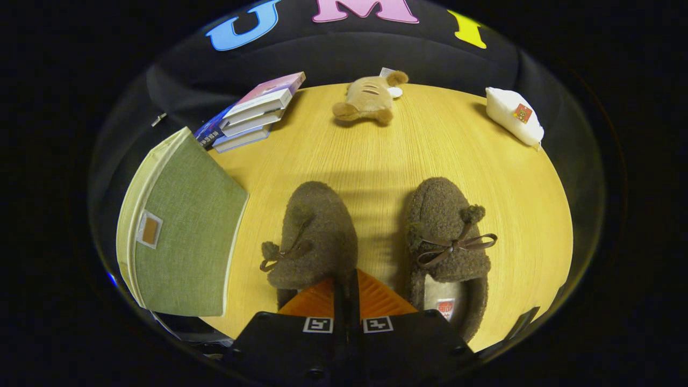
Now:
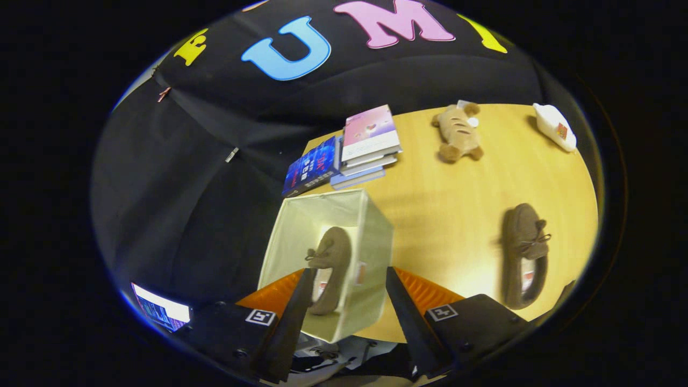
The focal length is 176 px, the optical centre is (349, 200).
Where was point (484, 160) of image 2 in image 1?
[393, 128]
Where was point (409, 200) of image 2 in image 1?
[278, 166]
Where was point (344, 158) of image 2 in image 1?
[227, 115]
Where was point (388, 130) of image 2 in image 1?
[282, 88]
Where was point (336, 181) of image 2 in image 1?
[218, 142]
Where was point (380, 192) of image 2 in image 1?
[253, 155]
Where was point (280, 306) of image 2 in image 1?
on the gripper
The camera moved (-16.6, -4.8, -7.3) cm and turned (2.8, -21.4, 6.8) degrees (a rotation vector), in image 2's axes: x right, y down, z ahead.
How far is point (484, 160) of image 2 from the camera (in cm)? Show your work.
Same point in image 1: (393, 128)
Lens distortion: too large to triangulate
Depth by eye ≈ 34.3 cm
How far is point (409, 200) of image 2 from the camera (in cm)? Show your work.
Same point in image 1: (278, 166)
Lens distortion: too large to triangulate
Depth by eye ≈ 41.5 cm
